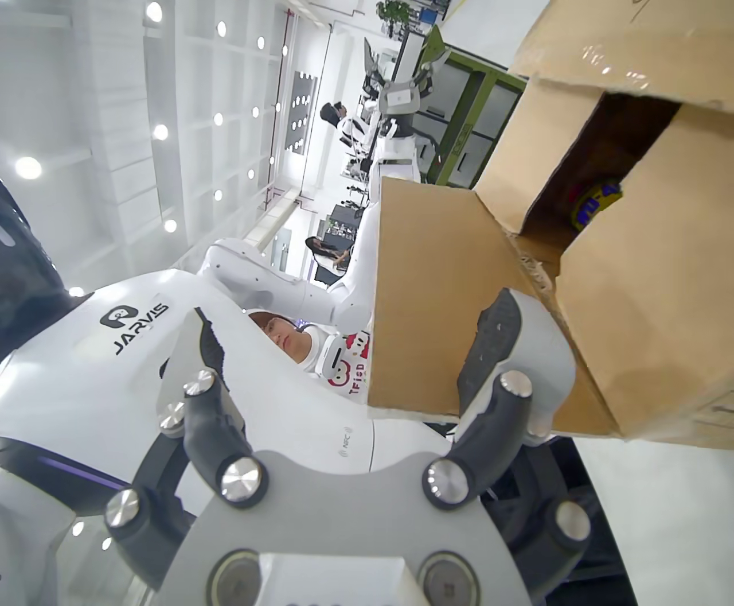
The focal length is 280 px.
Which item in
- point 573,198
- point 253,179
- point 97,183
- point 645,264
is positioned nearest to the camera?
point 645,264

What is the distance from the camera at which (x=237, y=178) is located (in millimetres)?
5874

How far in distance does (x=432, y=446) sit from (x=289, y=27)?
7970 millimetres

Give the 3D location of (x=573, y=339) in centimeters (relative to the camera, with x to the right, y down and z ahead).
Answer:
(12.9, 2.7, 15.4)

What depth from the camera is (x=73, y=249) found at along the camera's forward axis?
11.114ft

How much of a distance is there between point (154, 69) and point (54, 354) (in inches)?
201.77

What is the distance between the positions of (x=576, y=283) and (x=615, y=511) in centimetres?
23.8

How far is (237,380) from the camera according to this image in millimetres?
327

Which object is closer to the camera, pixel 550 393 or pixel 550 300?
pixel 550 393

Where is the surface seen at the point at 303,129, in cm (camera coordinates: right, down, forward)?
(-126.7, -394.6, 652.1)

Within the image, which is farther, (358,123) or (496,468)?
(358,123)

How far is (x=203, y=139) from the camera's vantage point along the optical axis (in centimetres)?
465.1

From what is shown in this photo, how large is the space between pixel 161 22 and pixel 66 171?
235.4 cm

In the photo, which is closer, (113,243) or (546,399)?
(546,399)

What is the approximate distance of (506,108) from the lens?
4.719 ft

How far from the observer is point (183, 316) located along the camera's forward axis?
31.5 cm

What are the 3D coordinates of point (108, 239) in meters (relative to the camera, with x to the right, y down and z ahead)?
(-3.523, -0.781, 3.788)

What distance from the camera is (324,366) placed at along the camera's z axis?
1.027 m

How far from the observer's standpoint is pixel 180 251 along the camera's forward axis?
5034 mm

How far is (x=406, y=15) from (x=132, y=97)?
4426 mm

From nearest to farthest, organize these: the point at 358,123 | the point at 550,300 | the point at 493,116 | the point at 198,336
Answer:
the point at 198,336 → the point at 550,300 → the point at 493,116 → the point at 358,123

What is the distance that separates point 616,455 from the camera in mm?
240

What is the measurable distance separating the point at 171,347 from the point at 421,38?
1.745m
